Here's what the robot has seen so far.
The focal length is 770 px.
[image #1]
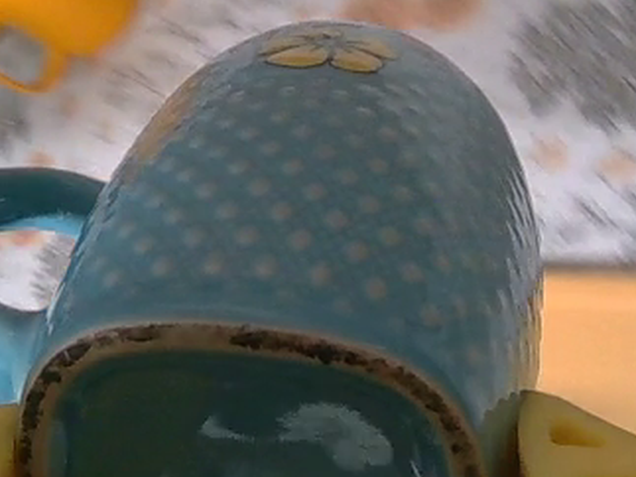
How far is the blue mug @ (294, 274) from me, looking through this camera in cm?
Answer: 8.1 cm
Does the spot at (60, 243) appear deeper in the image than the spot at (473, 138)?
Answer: yes
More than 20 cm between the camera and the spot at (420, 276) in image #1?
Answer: no
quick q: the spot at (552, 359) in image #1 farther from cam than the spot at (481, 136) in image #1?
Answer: yes
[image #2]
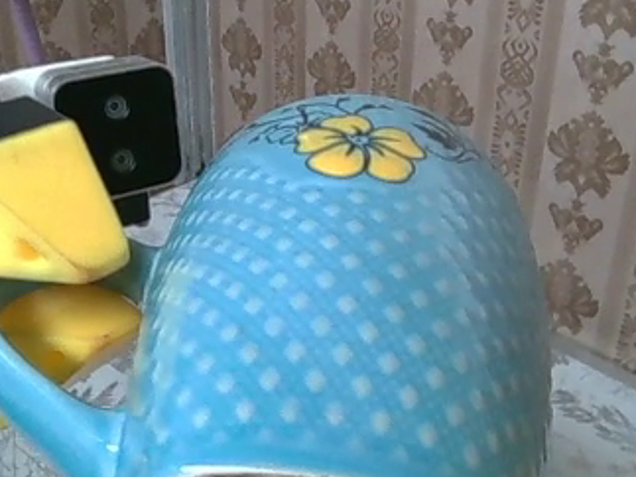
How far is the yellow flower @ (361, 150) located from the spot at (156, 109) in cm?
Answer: 13.0 cm
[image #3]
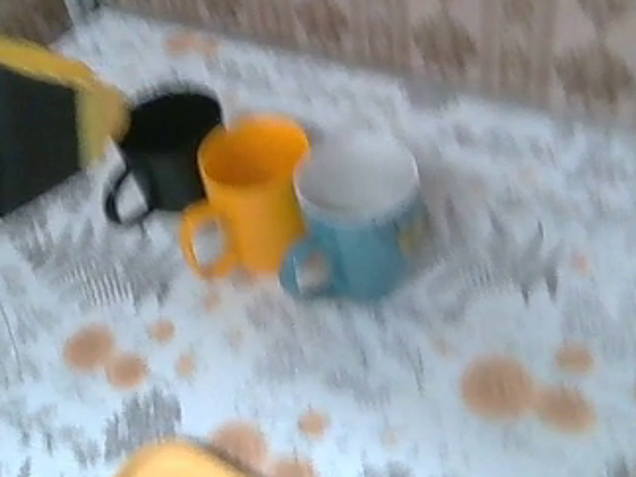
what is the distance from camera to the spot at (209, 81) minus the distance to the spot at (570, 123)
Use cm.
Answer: 11.2 cm
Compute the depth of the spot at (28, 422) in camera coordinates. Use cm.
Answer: 53.7 cm
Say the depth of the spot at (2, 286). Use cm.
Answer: 62.6 cm
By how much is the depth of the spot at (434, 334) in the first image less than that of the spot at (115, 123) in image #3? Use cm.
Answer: 22.8 cm
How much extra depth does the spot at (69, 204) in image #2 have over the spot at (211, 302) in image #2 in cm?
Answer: 4.2 cm
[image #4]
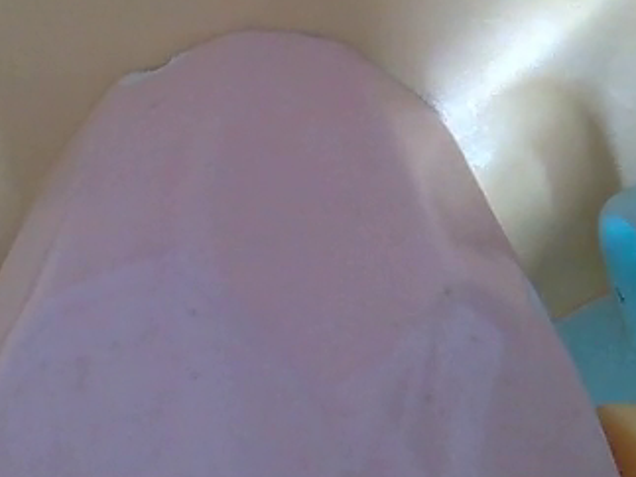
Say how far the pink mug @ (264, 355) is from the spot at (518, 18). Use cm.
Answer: 9.7 cm
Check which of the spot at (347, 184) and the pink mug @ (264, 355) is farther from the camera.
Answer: the spot at (347, 184)
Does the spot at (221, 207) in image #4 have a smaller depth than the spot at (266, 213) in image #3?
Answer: yes
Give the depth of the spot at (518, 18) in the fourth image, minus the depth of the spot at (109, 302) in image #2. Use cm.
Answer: -2.6 cm
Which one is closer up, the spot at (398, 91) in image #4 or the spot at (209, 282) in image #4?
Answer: the spot at (209, 282) in image #4
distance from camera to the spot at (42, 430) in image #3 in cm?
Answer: 53.0 cm
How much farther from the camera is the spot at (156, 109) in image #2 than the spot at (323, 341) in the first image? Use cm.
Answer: 17.2 cm
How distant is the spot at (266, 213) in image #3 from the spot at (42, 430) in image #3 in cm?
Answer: 21.5 cm
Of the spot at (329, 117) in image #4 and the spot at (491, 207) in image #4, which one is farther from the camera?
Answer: the spot at (491, 207) in image #4
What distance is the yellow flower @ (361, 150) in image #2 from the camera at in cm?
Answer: 13.7 cm
